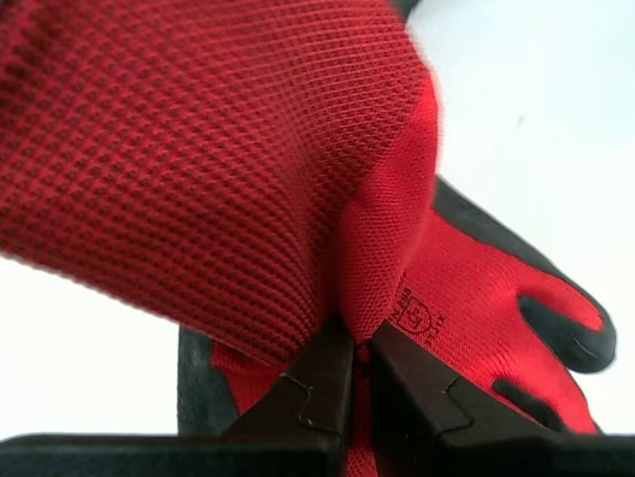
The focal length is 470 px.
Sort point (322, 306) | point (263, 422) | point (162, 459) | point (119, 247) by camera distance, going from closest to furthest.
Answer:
1. point (162, 459)
2. point (263, 422)
3. point (119, 247)
4. point (322, 306)

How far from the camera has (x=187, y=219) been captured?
0.277 ft

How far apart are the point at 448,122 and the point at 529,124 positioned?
4.9 centimetres

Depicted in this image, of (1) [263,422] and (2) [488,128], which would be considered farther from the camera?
(2) [488,128]

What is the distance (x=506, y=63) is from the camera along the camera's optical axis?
280 millimetres

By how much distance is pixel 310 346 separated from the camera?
0.280 ft

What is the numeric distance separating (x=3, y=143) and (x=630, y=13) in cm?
34.6

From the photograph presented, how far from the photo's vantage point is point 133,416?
0.247 meters

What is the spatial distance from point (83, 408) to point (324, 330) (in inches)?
8.22

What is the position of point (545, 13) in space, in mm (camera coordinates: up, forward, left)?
(134, 284, -135)

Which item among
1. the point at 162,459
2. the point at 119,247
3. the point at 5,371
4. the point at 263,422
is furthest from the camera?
the point at 5,371

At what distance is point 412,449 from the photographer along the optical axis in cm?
6.5

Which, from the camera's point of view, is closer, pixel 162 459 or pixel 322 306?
pixel 162 459

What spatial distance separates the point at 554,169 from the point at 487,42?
3.31 inches

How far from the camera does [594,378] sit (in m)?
0.272

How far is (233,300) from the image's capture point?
0.092 meters

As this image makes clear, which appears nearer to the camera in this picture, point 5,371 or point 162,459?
point 162,459

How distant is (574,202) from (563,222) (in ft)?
0.044

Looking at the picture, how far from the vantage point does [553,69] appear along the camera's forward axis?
28.3 centimetres

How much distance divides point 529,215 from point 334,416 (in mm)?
250

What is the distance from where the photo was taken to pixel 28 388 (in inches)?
9.52

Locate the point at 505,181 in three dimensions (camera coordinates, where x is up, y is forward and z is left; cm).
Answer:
(3.3, 27.5, -10.9)

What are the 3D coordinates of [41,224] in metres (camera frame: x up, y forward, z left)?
(0.002, 0.073, 0.043)
